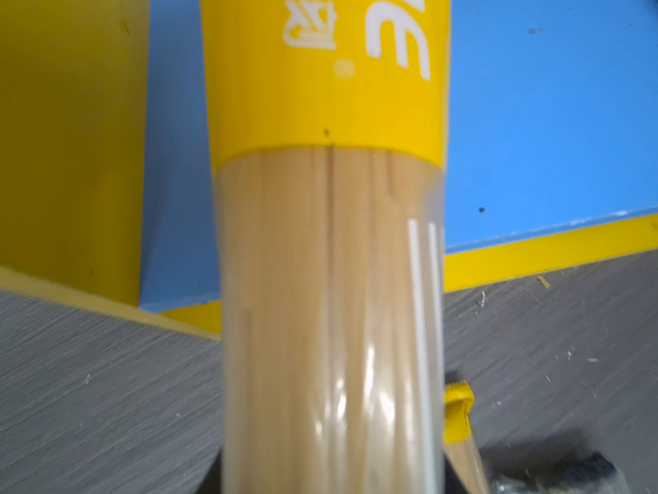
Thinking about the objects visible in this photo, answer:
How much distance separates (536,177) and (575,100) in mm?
52

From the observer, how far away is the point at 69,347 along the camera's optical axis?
0.875 feet

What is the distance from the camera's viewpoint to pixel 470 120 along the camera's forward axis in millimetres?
160

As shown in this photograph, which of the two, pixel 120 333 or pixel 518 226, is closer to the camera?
pixel 518 226

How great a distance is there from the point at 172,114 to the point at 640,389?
1.209ft

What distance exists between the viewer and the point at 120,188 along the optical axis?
0.130m

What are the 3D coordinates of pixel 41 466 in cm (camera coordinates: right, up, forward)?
(-20.1, -14.1, 24.4)

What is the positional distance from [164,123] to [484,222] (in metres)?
0.157

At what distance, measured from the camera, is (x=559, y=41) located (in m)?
0.175

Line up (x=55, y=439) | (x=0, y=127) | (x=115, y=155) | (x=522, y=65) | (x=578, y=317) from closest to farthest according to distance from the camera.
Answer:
(x=0, y=127), (x=115, y=155), (x=522, y=65), (x=55, y=439), (x=578, y=317)

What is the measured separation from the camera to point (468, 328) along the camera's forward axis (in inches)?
10.76

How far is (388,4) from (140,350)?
286mm

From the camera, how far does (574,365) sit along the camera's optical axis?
26.6cm

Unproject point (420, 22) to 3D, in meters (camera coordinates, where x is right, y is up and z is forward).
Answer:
(0.020, 0.045, 0.066)

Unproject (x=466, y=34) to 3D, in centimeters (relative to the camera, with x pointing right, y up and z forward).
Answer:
(7.7, 11.2, 17.6)

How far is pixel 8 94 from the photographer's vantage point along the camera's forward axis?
0.084 m

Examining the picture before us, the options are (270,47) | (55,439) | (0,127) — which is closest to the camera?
(270,47)

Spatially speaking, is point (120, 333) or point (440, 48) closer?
point (440, 48)

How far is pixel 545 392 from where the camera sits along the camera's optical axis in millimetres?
260

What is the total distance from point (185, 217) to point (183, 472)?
0.627 feet

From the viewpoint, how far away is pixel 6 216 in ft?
0.264

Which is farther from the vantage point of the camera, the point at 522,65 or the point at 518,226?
the point at 522,65

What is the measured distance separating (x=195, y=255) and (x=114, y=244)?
0.096ft
